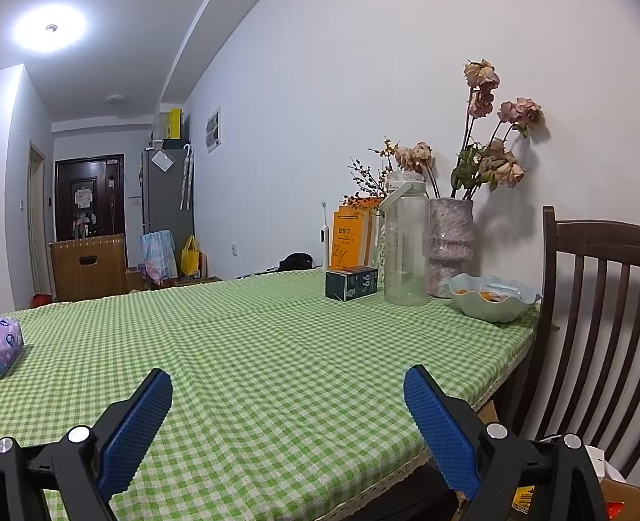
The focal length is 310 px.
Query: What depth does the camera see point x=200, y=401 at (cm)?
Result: 27.2
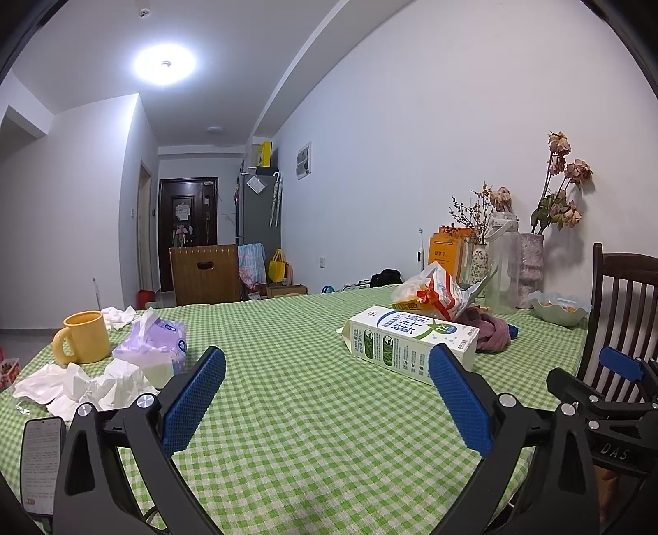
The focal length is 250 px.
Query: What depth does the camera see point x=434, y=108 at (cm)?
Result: 95.3
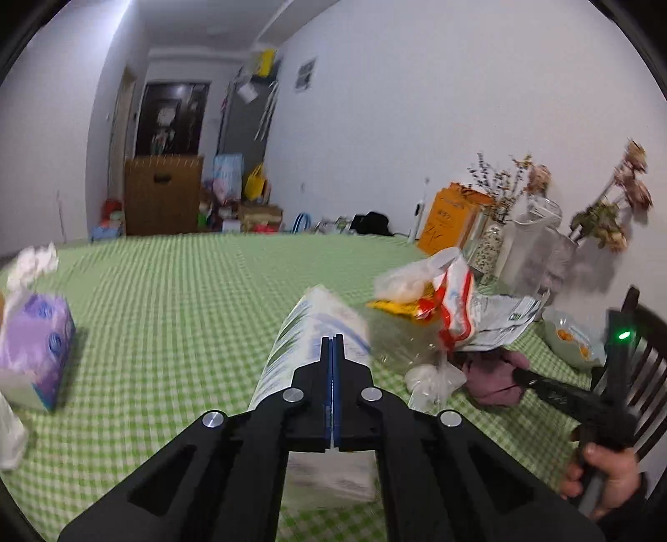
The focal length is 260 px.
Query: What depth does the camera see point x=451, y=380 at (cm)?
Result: 25.6
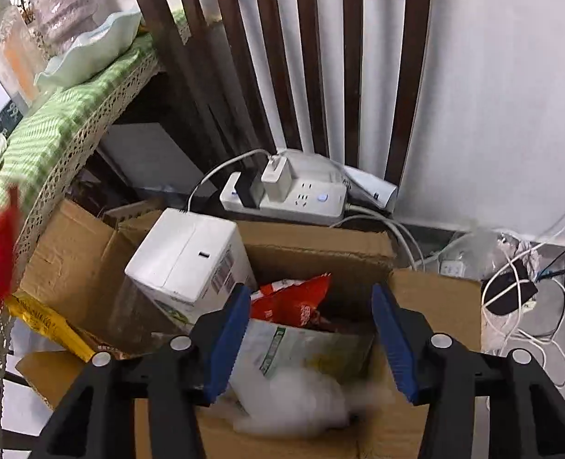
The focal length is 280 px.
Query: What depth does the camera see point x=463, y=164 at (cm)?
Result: 52.4
